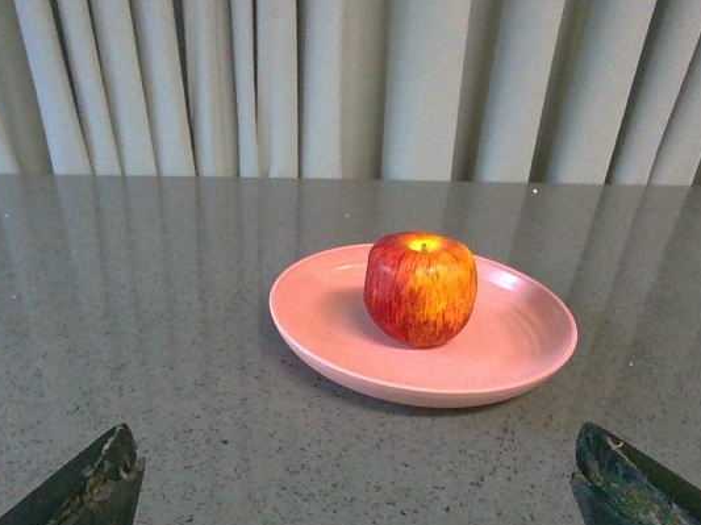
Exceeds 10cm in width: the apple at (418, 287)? no
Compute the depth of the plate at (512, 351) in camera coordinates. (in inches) 13.0in
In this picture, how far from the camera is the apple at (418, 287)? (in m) 0.292m
